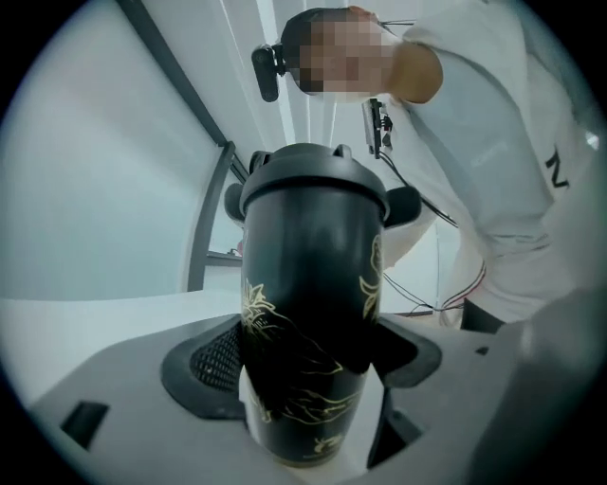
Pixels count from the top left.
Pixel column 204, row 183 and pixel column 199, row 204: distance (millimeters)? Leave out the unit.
151
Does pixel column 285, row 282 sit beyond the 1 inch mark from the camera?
Yes.
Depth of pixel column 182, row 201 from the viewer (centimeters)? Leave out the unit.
66.4
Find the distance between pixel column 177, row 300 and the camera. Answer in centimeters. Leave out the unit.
31.3
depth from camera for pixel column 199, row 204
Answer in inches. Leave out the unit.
30.6
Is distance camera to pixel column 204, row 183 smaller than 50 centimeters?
No.
